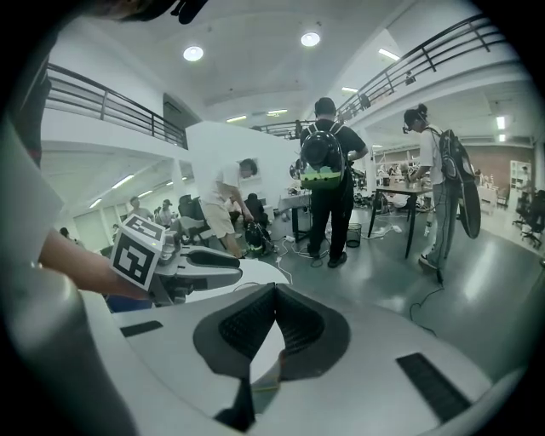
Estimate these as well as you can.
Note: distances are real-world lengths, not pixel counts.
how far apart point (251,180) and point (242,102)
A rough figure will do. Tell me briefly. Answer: I'd say 5.1 m.
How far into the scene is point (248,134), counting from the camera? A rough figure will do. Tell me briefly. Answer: Somewhere near 3.9 m.
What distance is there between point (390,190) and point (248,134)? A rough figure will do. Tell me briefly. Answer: Close to 4.3 m.
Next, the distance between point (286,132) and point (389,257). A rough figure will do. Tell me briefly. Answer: Straight line: 6.6 m.
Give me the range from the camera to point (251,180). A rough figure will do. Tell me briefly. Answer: Point (251,180) sits about 4.3 m away.
